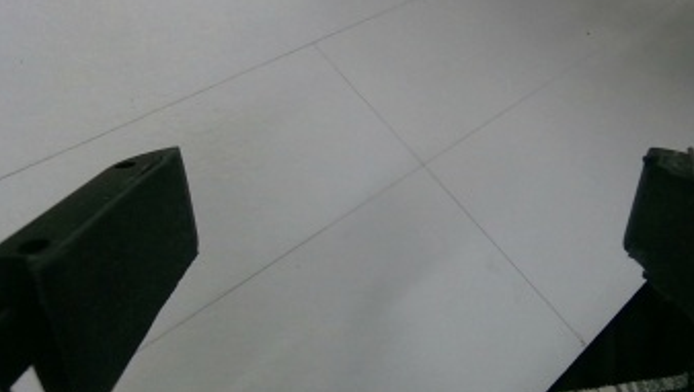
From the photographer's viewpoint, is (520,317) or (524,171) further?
(524,171)

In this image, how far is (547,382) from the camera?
0.172 m

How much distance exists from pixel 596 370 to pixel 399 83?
0.184 metres

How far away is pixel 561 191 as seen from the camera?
21.7 centimetres

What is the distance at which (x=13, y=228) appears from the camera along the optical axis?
181mm

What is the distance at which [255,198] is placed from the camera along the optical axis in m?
0.198

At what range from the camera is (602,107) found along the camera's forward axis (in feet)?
0.809

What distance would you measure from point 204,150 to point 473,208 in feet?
0.415

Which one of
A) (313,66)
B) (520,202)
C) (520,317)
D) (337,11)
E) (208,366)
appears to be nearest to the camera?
(208,366)

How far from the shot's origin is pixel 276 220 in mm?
194

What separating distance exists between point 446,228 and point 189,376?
11.9 centimetres

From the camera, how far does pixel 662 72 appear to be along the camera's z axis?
0.870 ft

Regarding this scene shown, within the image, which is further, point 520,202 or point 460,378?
point 520,202

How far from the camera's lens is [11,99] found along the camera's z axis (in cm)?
20.9

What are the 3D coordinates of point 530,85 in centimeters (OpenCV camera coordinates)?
(10.6, -6.4, 24.9)

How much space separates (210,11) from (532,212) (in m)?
0.200

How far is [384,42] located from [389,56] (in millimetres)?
11

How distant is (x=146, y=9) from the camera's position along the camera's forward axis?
244mm

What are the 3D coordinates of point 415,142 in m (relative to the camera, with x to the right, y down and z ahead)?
(0.035, -0.027, 0.222)

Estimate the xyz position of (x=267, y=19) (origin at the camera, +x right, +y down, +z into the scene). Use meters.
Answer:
(-0.043, -0.097, 0.250)

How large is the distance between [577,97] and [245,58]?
0.186 metres

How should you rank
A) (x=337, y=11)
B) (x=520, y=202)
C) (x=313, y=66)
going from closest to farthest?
(x=520, y=202), (x=313, y=66), (x=337, y=11)
